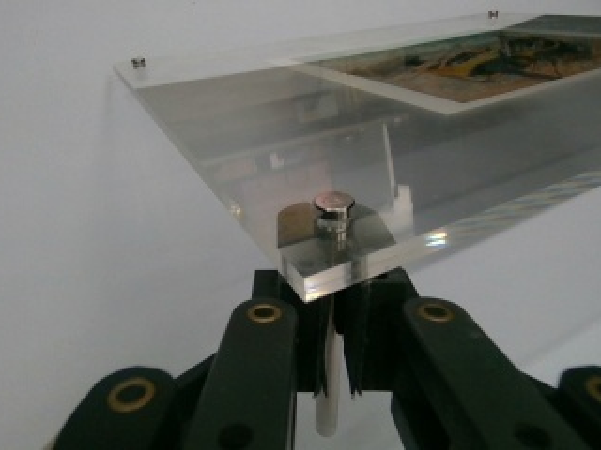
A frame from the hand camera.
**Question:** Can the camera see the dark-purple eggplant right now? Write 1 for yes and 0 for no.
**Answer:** 0

